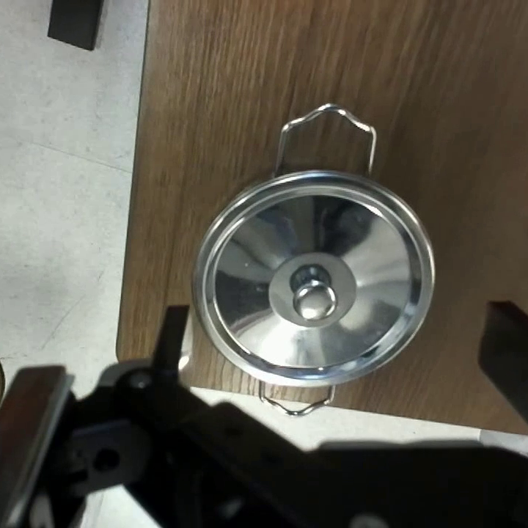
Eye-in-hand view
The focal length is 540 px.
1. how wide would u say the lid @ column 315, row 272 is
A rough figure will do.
approx. 9 cm
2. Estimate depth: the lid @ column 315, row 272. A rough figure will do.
approx. 21 cm
